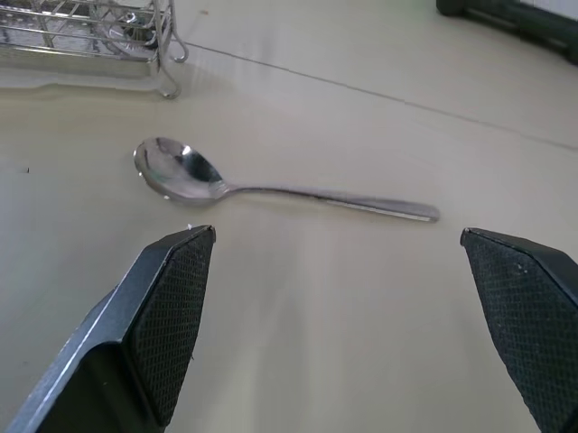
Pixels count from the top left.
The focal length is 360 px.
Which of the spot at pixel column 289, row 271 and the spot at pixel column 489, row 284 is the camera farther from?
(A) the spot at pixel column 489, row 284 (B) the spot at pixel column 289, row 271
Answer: B
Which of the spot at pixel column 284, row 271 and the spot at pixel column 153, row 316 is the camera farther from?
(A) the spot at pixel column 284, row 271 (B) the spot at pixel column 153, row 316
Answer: A
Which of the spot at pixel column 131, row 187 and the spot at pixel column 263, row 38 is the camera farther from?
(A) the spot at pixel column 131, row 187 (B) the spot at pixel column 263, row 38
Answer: B
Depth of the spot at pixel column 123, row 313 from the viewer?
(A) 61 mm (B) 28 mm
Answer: A
